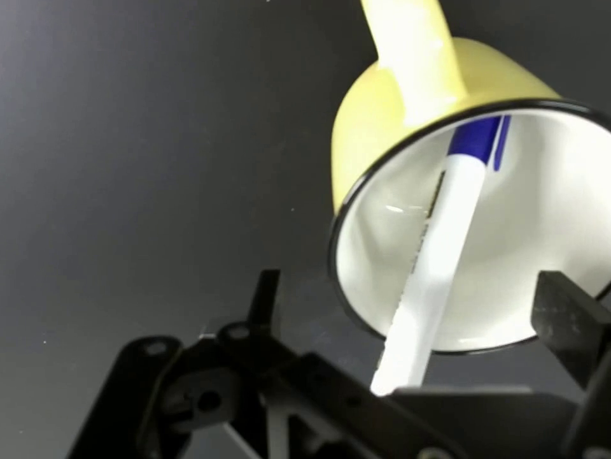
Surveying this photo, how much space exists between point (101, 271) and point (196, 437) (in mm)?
176

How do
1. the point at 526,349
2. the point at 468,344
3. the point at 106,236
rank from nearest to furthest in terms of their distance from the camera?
the point at 468,344 < the point at 106,236 < the point at 526,349

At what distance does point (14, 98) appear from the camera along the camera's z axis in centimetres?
20.7

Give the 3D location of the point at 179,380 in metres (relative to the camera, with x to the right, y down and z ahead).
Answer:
(-0.028, 0.034, 0.105)

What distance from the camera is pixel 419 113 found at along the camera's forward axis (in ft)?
0.433

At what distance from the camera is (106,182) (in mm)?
232

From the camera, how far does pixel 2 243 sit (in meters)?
0.254

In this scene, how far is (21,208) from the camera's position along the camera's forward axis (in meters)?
0.241

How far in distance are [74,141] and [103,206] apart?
0.036 metres

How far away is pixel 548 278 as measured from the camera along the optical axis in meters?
0.147

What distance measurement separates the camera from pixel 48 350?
0.307m

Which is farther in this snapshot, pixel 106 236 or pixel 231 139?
pixel 106 236

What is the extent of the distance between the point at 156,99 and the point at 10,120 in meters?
0.066

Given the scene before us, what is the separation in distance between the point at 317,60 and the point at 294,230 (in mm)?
90

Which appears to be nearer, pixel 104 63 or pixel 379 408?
pixel 379 408

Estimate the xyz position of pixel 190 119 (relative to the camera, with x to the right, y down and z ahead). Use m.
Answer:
(-0.051, -0.049, 0.213)

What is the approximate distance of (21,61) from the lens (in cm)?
19.8
